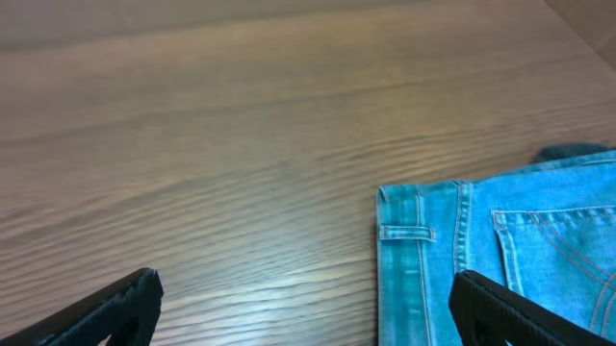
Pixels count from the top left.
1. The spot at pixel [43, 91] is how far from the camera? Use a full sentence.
Relative to the camera, the spot at pixel [43, 91] sits at a depth of 15.2 in.
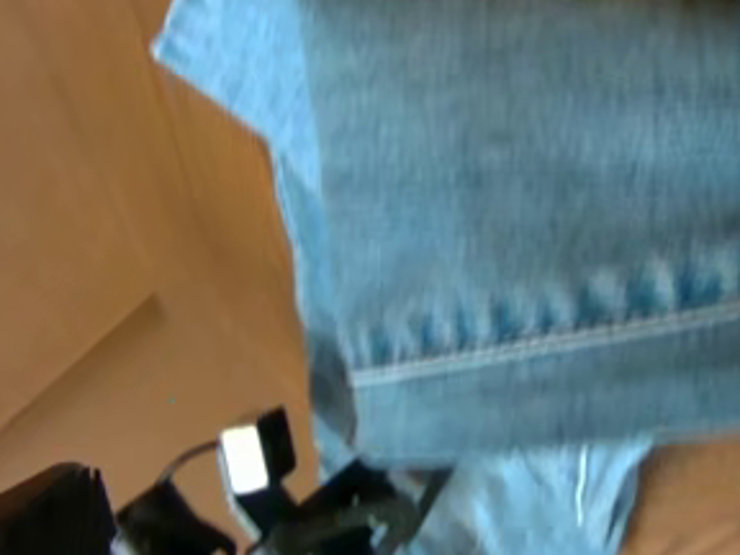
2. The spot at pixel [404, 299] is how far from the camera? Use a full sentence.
Relative to the camera, the spot at pixel [404, 299] sits at a depth of 7.1 in.
